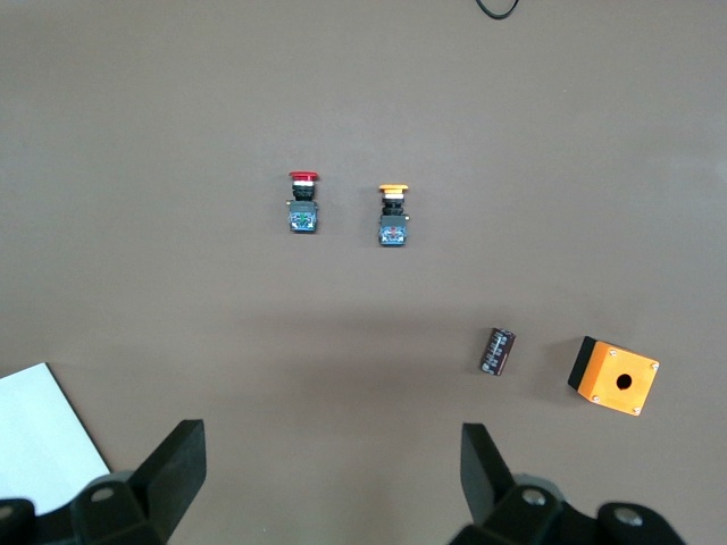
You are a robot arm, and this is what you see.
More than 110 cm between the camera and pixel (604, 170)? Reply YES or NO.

NO.

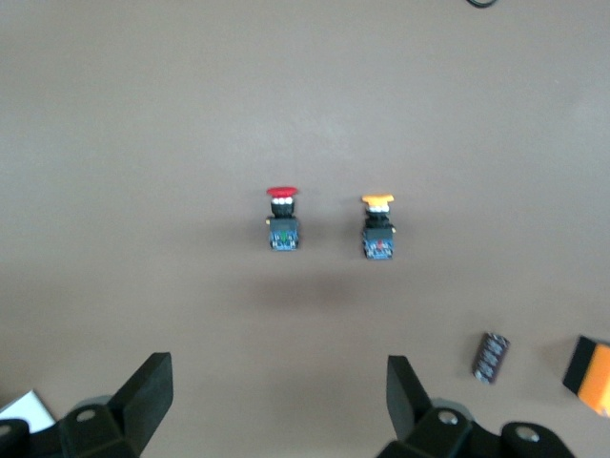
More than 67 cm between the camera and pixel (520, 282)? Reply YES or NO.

NO.

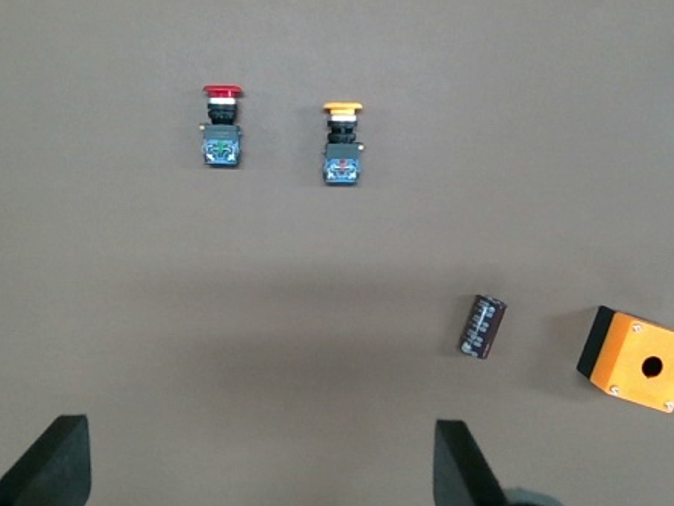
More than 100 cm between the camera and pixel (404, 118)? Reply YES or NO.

NO.

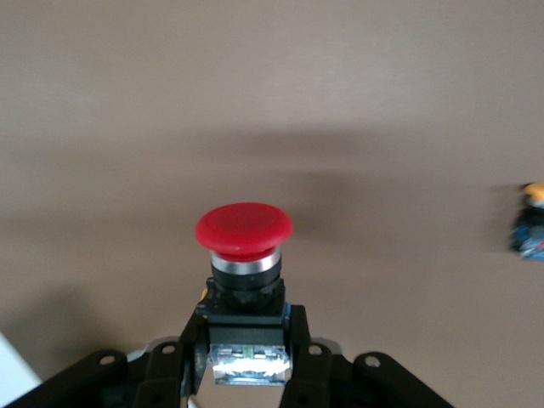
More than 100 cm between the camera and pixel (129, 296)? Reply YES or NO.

NO.

